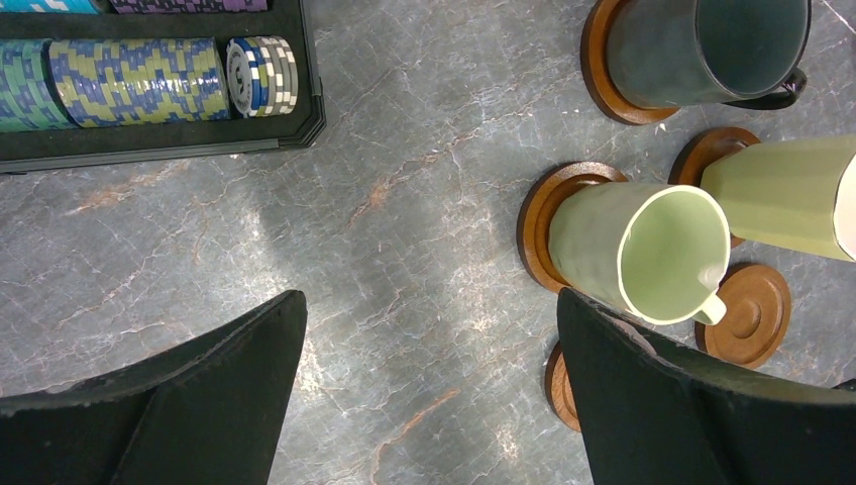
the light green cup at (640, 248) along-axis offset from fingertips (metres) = 0.131
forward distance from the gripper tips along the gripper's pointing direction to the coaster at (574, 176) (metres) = 0.171
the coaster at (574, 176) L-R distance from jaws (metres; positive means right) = 0.111
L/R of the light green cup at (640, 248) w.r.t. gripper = right
